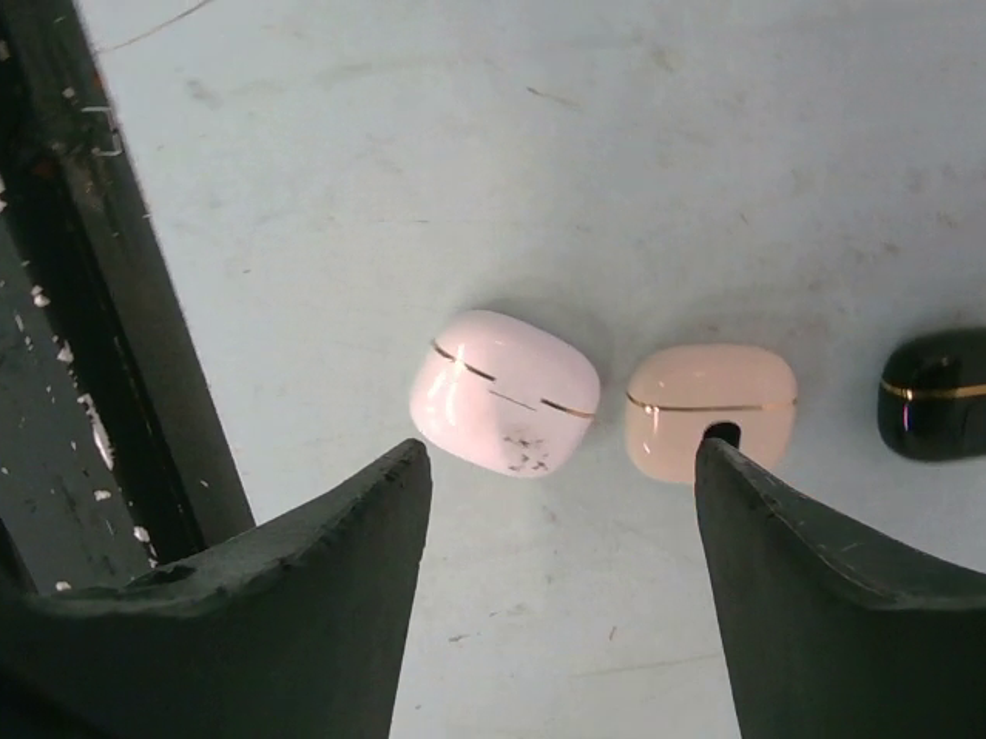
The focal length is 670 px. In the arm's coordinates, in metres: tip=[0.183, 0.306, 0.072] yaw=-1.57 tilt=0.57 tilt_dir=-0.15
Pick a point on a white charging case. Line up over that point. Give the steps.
White charging case: at (505, 392)
Where the gripper would land: (545, 380)
Gap right in the image ~ -0.012 m
Gap up in the image ~ -0.003 m
Image right, in the arm's axes = (cos(yaw), sin(yaw)) = (cos(-1.57), sin(-1.57)) = (0.001, -1.000)
Image up, in the arm's axes = (-sin(yaw), cos(yaw)) = (1.000, 0.001)
Move = gap right * image right + gap up * image up = -0.012 * (0.001, -1.000) + (-0.003) * (1.000, 0.001) = (-0.003, 0.012) m
Target = tip + move = (0.183, 0.306) + (-0.003, 0.012) = (0.180, 0.318) m
Distance to move = sqrt((-0.003)**2 + 0.012**2) = 0.012 m
Lined up before moving (within 0.02 m)? 0.012 < 0.02, so yes
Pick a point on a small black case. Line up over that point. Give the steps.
Small black case: at (963, 381)
Where the gripper would land: (545, 380)
Gap right in the image ~ 0.130 m
Gap up in the image ~ -0.005 m
Image right, in the arm's axes = (cos(yaw), sin(yaw)) = (cos(-1.57), sin(-1.57)) = (0.001, -1.000)
Image up, in the arm's axes = (-sin(yaw), cos(yaw)) = (1.000, 0.001)
Move = gap right * image right + gap up * image up = 0.130 * (0.001, -1.000) + (-0.005) * (1.000, 0.001) = (-0.005, -0.130) m
Target = tip + move = (0.183, 0.306) + (-0.005, -0.130) = (0.178, 0.176) m
Distance to move = sqrt((-0.005)**2 + (-0.130)**2) = 0.130 m
Lined up before moving (within 0.02 m)? 0.130 >= 0.02, so no
